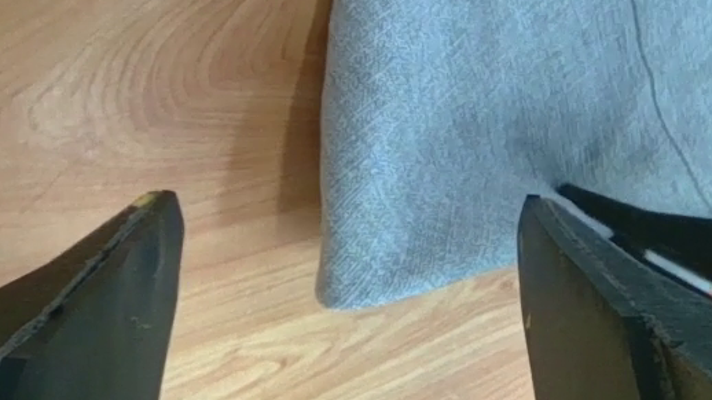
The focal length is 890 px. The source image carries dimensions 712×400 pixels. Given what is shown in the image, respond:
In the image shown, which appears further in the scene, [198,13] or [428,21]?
[428,21]

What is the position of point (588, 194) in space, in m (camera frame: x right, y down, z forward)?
(0.072, -0.002, 0.279)

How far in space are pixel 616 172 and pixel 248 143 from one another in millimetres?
151

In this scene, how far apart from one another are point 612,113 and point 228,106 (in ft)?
0.484

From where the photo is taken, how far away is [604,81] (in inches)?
11.53

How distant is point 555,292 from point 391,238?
0.126 meters

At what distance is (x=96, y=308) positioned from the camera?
0.103 m

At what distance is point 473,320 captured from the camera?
29.9cm

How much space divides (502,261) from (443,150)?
0.050m

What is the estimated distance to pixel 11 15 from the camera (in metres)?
0.173

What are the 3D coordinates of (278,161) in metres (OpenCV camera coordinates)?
(-0.020, -0.010, 0.226)

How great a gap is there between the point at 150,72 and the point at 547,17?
12.8 centimetres

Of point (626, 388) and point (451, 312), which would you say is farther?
point (451, 312)

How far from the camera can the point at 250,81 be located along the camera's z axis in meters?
0.212

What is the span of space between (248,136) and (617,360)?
0.137 metres

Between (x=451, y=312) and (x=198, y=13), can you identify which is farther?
(x=451, y=312)

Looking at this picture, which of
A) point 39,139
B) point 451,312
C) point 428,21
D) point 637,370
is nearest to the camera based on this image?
point 637,370

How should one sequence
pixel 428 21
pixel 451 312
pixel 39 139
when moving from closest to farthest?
pixel 39 139 → pixel 428 21 → pixel 451 312

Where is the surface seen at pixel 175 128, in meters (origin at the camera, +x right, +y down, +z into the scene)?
(-0.041, -0.017, 0.204)

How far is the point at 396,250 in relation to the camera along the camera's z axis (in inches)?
9.86

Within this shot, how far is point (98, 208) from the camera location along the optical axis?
0.201 meters

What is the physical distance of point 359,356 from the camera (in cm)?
27.1

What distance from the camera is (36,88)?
0.595ft
